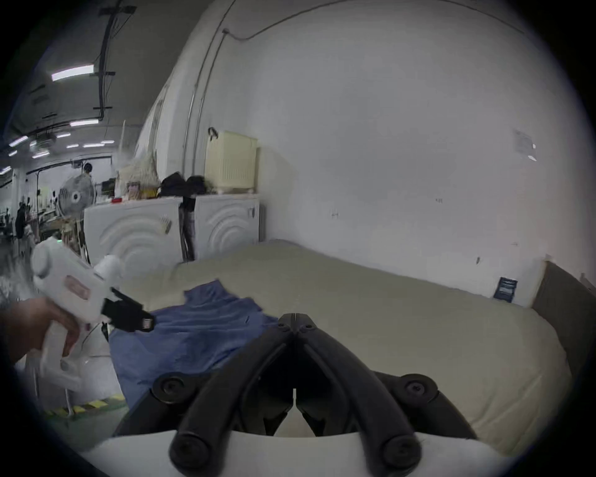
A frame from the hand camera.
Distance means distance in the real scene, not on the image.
Euclidean pixel [330, 181]–pixel [250, 211] ... 61.5 cm
pixel [340, 257] depth from viewpoint ... 117.6 cm
pixel [416, 297] depth estimate ... 65.4 cm
farther target (pixel [437, 138], pixel [330, 181]) ... Pixel [330, 181]
distance between pixel [211, 180] and pixel [437, 138] ... 154.1 cm
far object pixel [250, 211] vs pixel [385, 202] ... Pixel [250, 211]
pixel [211, 180] depth ... 118.8 cm
